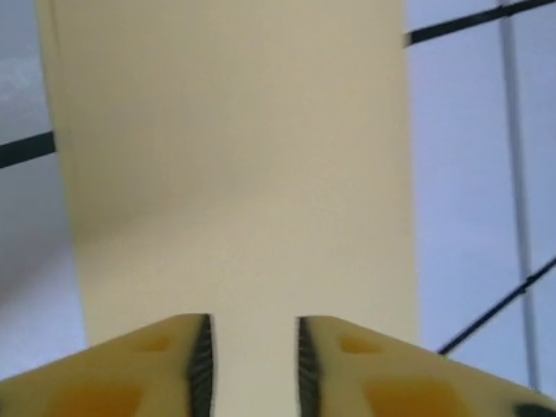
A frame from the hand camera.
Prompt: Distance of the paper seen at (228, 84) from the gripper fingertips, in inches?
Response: 2.2

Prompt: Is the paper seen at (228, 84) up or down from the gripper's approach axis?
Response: up

